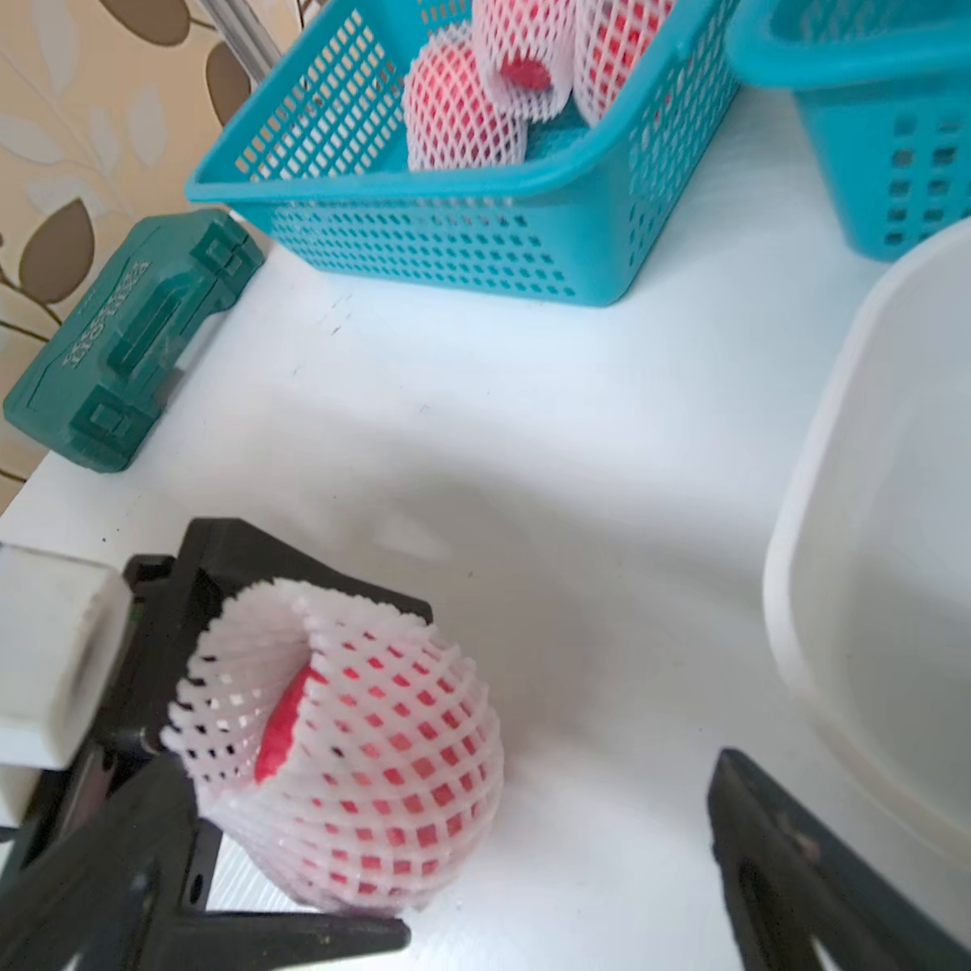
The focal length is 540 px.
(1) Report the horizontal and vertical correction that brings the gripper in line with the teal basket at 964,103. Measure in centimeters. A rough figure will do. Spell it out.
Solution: right by fifteen centimetres, up by eleven centimetres
